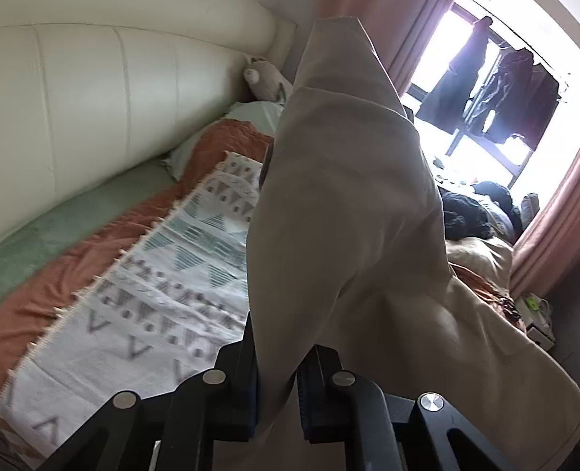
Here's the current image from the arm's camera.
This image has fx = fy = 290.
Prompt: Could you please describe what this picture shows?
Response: A black gripper holds up a large piece of plain grey-beige fabric in a bedroom, with a patterned bed cover behind it and clothes hanging by a bright window.

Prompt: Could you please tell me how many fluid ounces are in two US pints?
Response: There are 32 US fluid ounces in two US pints.

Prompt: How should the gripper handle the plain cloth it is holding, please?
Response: Pinch it firmly but gently, and move it slowly so that it doesn't snag or slip.

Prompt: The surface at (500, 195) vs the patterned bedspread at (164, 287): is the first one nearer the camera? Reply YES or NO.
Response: NO

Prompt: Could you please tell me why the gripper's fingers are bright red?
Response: They're actually black.

